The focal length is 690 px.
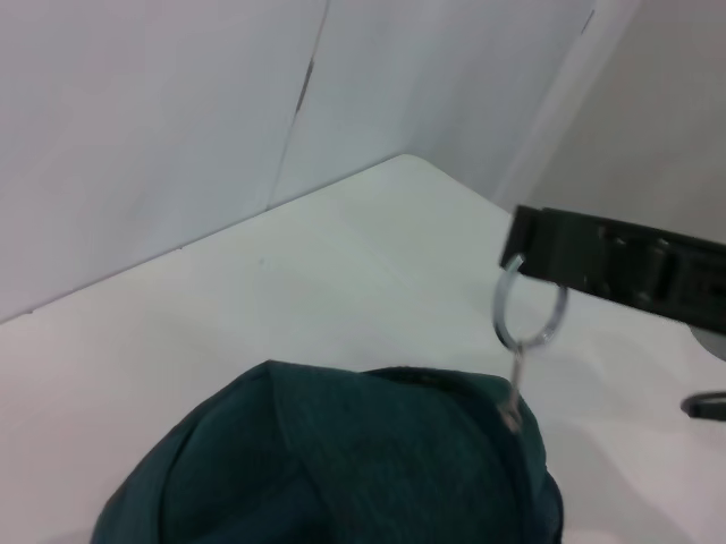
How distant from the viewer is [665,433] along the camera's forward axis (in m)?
0.564

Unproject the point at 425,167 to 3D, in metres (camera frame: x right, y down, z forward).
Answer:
(0.080, -0.123, 0.789)

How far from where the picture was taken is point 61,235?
16.71 inches

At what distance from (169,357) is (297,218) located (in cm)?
21.3

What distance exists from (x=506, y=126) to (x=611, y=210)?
17.03 inches

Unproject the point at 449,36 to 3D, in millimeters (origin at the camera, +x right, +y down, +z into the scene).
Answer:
(91, -232, 675)

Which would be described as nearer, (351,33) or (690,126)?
(351,33)

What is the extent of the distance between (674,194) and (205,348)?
1.067m

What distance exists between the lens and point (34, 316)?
0.443 metres

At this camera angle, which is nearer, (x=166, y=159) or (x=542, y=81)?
(x=166, y=159)

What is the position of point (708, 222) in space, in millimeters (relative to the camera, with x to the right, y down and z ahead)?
(638, -95, 1264)

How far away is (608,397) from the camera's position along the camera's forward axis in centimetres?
57.6

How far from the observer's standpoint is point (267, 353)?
0.485 metres

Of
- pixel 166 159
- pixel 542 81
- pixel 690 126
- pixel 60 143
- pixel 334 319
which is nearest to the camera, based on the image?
pixel 60 143

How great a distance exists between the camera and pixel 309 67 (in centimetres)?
51.6

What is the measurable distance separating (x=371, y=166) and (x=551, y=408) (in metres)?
0.327

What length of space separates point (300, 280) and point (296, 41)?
7.24 inches

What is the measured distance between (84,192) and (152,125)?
0.187ft

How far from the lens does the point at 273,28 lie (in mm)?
454

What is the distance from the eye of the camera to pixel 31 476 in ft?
1.187

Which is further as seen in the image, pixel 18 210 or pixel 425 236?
pixel 425 236

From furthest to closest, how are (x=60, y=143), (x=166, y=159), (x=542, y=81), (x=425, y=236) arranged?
(x=542, y=81)
(x=425, y=236)
(x=166, y=159)
(x=60, y=143)

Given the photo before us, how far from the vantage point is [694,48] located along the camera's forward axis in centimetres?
115.4
